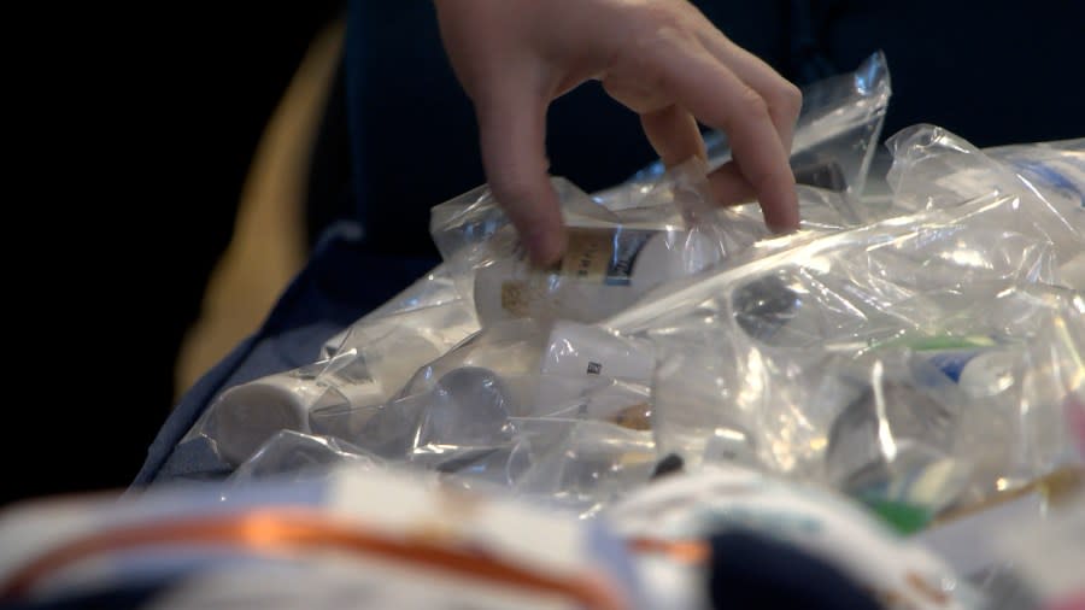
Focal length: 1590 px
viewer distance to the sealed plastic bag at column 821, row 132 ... 690 mm.
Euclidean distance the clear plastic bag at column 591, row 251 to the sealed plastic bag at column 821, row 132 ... 164 mm.
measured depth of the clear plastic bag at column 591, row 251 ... 576 mm.
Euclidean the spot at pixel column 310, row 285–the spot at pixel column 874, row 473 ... 426 mm.
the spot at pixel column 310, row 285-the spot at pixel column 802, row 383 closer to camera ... The spot at pixel column 802, row 383.
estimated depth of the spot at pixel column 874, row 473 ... 438 mm.
